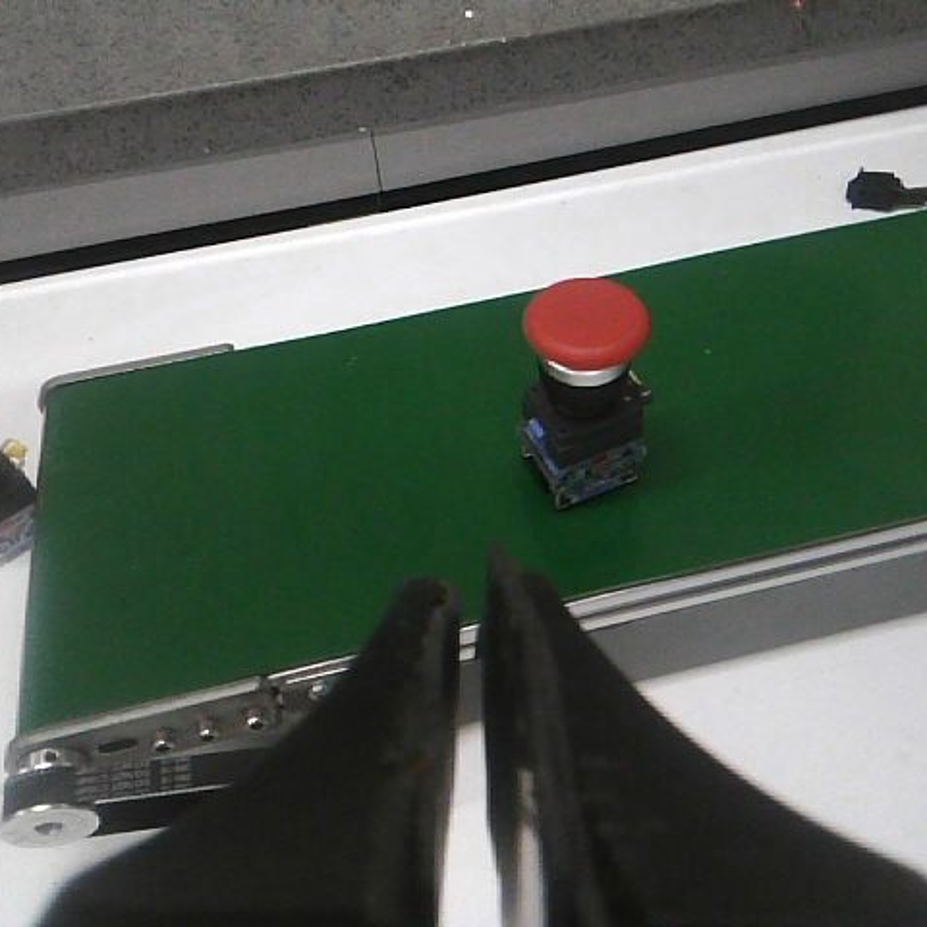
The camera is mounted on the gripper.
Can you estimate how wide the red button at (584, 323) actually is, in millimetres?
About 37 millimetres.
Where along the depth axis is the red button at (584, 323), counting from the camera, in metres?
The camera is 0.282 metres from the red button at (584, 323).
